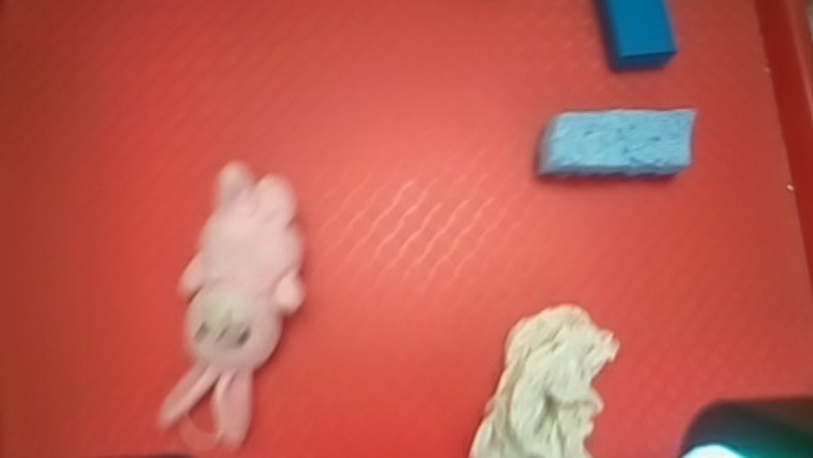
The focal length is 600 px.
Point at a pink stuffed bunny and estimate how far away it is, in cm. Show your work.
Position in the image: (244, 284)
Edge pixels: (203, 396), (281, 179)
Span in pixels = sqrt((281 - 203)**2 + (396 - 179)**2) = 231 px
Physical span ~ 9.7 cm
Depth = focal length * physical span / span in pixels = 600 * 9.7 / 231 = 25.2 cm
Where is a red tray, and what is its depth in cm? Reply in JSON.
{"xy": [300, 33], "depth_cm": 27.5}
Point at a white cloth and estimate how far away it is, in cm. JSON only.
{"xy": [541, 411], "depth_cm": 24.1}
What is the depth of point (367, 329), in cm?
26.4
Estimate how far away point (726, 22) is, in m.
0.295
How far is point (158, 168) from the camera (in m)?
0.263
